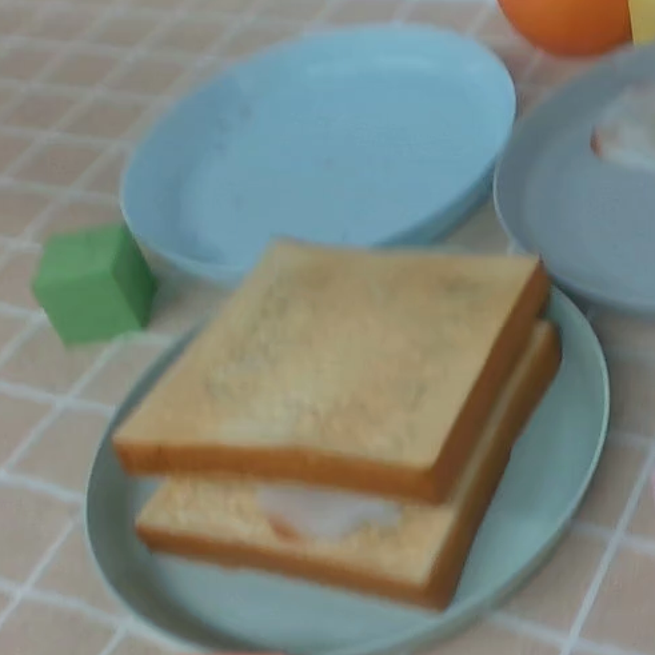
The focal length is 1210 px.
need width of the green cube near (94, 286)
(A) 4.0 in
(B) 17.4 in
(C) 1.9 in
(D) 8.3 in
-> (C)
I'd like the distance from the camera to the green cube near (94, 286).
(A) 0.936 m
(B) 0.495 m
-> (B)
